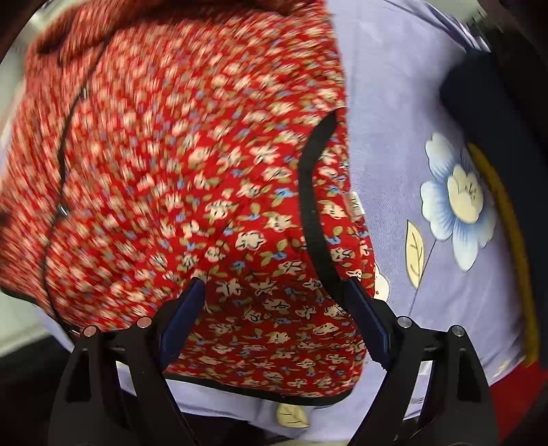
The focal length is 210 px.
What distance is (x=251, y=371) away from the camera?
0.404 feet

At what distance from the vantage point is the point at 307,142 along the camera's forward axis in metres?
0.129

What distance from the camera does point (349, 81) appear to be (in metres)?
0.170

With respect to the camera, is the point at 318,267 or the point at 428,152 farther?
the point at 428,152

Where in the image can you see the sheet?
[404, 137]

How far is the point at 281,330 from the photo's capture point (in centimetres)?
11.9

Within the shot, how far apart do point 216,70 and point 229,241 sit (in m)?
0.144

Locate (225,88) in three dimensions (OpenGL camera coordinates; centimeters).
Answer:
(-3.9, 10.8, -13.9)

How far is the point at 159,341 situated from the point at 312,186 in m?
0.111

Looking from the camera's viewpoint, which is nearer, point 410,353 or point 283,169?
point 410,353

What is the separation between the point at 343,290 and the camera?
0.106m

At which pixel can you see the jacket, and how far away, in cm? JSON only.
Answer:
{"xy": [192, 178], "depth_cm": 12.9}

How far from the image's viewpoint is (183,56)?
0.139m

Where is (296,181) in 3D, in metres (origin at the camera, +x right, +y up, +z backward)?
(0.013, 0.025, -0.123)

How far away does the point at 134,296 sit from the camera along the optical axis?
0.118m

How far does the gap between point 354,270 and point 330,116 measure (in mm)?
108

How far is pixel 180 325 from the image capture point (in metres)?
0.076

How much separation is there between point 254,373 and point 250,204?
0.388ft

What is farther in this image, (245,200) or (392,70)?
(392,70)
